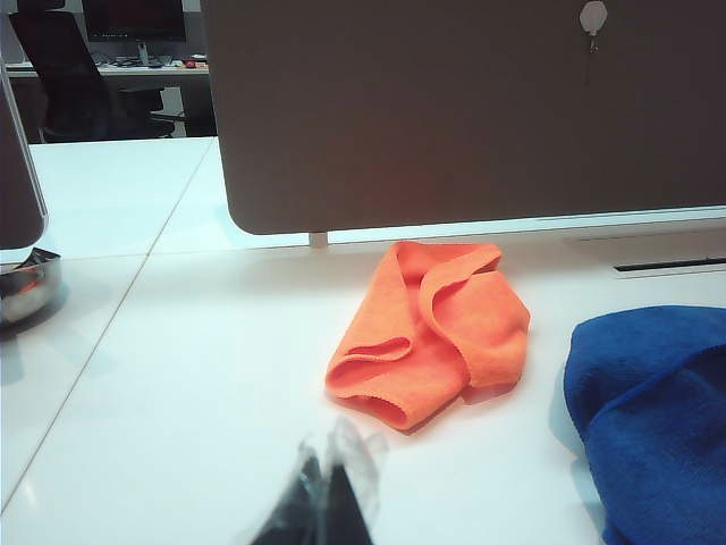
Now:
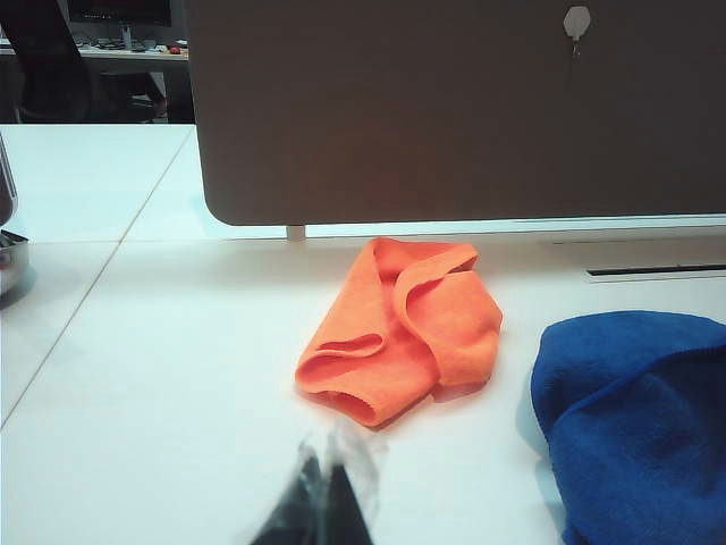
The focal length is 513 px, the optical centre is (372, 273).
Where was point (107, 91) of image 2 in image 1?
[126, 108]
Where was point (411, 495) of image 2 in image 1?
[446, 498]
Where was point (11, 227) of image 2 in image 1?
[43, 245]
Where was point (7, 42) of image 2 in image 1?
[29, 65]
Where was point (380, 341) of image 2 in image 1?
[408, 344]
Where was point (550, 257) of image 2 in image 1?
[575, 254]
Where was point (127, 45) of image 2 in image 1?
[144, 62]
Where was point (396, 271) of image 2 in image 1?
[420, 274]
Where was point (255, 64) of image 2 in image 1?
[274, 75]
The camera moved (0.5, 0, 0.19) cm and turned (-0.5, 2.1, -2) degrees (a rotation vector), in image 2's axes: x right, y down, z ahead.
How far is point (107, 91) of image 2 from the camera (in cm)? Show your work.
In image 1: (126, 108)
Lens distortion: small
Corrected for the turn = (126, 108) rotated by (0.5, -2.1, 2) degrees = (108, 91)
Shift in x = 108 - 107 = 1 px, too small to triangulate
Depth by eye ≈ 312.7 cm
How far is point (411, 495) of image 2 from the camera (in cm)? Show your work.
In image 1: (446, 498)
Lens distortion: small
Corrected for the turn = (446, 498) rotated by (0.5, -2.1, 2) degrees = (419, 494)
Shift in x = 419 - 411 = 8 px, too small to triangulate
Depth by eye ≈ 29.9 cm
